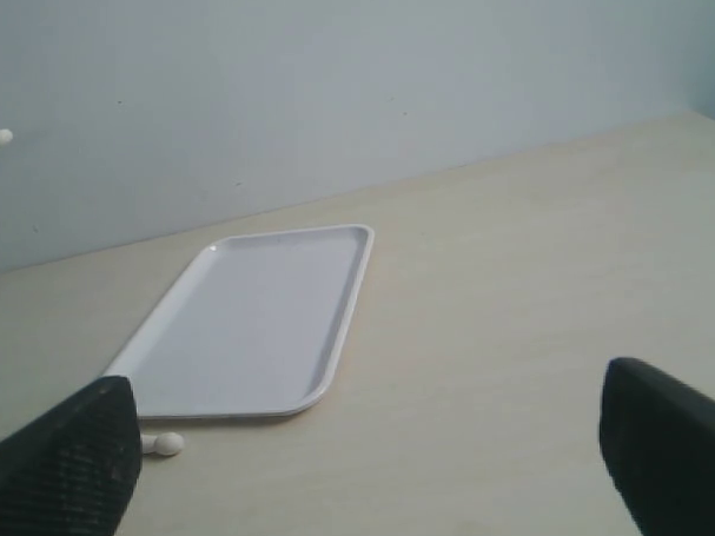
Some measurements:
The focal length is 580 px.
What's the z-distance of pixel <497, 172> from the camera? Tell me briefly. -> The depth of pixel <497, 172> is 65.8 cm.
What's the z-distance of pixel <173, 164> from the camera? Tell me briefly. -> The depth of pixel <173, 164> is 66.4 cm.
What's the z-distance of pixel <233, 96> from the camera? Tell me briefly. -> The depth of pixel <233, 96> is 62.5 cm.
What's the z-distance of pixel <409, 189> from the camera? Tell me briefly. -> The depth of pixel <409, 189> is 67.1 cm.
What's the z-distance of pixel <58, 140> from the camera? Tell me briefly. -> The depth of pixel <58, 140> is 64.0 cm.
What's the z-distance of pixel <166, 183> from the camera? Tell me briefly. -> The depth of pixel <166, 183> is 67.7 cm.
